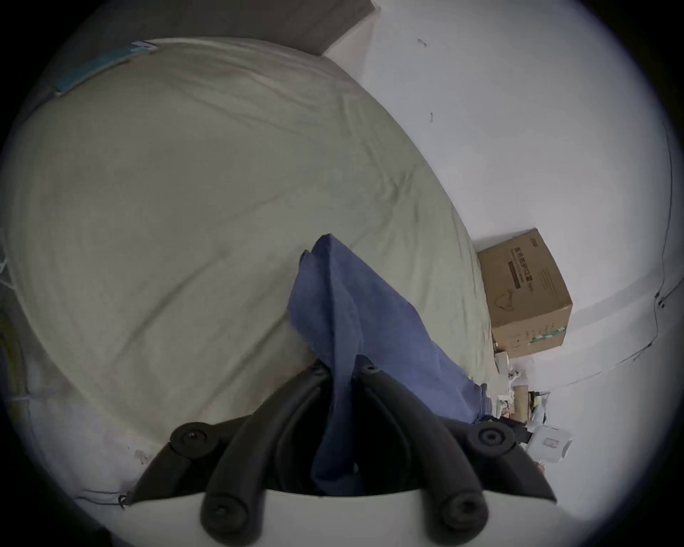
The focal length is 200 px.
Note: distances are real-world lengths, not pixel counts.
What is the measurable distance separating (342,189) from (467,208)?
1134 millimetres

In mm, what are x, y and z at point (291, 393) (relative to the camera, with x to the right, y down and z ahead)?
(-20, 48, 71)

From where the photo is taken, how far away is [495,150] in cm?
72.2

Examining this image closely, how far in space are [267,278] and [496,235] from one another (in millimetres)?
1462

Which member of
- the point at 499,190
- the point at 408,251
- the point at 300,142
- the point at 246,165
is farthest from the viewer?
the point at 499,190

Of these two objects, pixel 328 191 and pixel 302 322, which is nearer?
pixel 302 322

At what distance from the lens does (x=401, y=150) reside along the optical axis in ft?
1.83

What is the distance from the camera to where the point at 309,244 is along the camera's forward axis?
0.17 meters

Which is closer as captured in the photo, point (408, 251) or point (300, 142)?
point (300, 142)

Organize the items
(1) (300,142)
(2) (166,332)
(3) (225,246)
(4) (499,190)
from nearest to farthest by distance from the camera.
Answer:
(2) (166,332) < (3) (225,246) < (1) (300,142) < (4) (499,190)

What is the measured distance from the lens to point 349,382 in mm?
89

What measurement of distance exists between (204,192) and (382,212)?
0.23m

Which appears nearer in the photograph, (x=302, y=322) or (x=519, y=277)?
(x=302, y=322)

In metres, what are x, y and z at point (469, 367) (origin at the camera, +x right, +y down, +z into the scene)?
(0.313, 0.230, 0.402)

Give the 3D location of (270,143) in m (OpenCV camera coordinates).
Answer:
(-0.072, -0.132, 0.169)

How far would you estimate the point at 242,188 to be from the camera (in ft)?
0.44

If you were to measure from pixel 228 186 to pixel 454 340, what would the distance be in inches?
17.10

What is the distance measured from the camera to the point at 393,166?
415 mm

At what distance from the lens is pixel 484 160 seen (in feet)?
2.59

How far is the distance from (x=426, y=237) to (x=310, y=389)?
1.309 ft

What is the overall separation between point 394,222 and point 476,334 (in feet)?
1.60

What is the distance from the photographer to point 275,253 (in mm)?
140

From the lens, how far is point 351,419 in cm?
8.3
